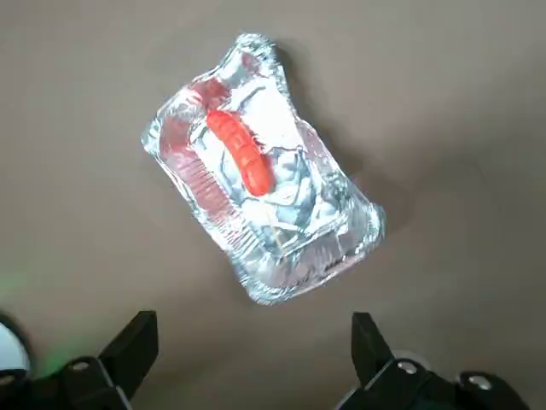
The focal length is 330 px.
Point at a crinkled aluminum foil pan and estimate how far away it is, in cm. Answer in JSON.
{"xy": [299, 257], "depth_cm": 35.0}
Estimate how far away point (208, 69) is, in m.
0.337
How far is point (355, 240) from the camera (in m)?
0.316
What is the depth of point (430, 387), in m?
0.090
